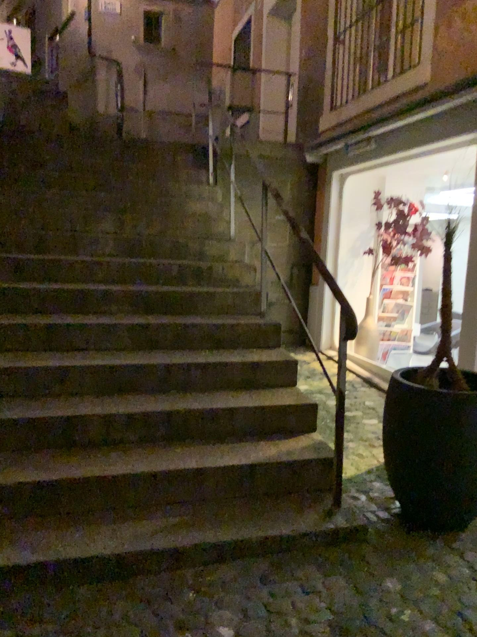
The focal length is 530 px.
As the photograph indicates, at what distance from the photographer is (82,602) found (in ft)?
6.12

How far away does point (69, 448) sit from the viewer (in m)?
2.46

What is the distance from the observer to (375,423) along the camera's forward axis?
3.57 meters

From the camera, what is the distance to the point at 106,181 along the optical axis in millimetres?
4723

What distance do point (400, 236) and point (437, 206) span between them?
7.31 ft

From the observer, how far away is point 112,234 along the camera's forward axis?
12.9 feet

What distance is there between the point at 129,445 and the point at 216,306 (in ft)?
4.18

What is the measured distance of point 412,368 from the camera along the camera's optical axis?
250 centimetres

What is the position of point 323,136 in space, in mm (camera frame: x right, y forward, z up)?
(791, 4875, 1614)

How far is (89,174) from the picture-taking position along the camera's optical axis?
4816 millimetres

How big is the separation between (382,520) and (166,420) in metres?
1.12

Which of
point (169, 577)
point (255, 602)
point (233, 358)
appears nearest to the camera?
point (255, 602)

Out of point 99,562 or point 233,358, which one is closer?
point 99,562

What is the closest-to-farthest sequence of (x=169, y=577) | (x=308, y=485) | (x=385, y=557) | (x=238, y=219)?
(x=169, y=577)
(x=385, y=557)
(x=308, y=485)
(x=238, y=219)

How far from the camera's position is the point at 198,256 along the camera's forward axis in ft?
12.8

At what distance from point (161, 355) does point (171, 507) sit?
972mm

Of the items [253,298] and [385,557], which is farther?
[253,298]

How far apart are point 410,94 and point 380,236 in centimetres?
129

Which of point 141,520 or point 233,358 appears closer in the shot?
point 141,520

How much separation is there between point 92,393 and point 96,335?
0.46 m

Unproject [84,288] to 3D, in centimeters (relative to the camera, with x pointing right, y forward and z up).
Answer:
(-100, 344, 15)

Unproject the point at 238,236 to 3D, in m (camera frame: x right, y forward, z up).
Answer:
(0.01, 4.16, 0.59)

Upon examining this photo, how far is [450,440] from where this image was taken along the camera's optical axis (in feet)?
7.38
